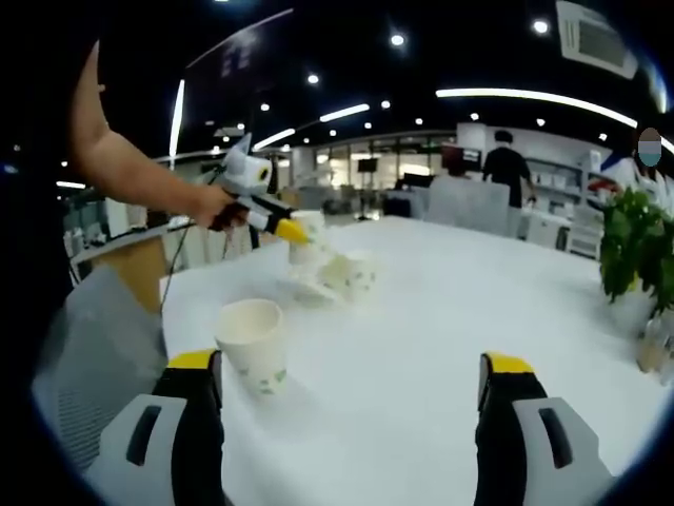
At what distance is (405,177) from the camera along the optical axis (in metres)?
4.867

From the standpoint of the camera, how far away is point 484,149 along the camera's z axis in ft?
13.077

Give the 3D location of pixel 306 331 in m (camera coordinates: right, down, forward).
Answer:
(-0.063, 0.116, 0.328)

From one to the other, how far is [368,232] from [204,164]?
668.9 cm

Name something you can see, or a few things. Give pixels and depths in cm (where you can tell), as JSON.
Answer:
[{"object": "plant", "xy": [634, 248]}, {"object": "white table", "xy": [442, 315], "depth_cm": 35.7}, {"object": "upright cup", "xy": [252, 343], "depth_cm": 16.5}]

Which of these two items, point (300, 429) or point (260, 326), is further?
point (260, 326)

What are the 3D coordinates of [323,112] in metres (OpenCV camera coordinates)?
(-0.570, -3.409, 4.477)

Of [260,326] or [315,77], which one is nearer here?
[260,326]

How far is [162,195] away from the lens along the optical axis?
266 millimetres

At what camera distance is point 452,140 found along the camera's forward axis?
4640 mm

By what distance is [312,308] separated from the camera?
0.392 metres

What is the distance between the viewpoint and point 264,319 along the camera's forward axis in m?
0.217

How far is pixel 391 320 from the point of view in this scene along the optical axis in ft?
1.161

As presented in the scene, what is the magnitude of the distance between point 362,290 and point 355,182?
5.834 m

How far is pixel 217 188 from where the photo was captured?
32.0 centimetres

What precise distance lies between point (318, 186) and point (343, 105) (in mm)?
2205

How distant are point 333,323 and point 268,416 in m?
0.192

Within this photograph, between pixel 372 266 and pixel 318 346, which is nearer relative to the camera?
pixel 318 346
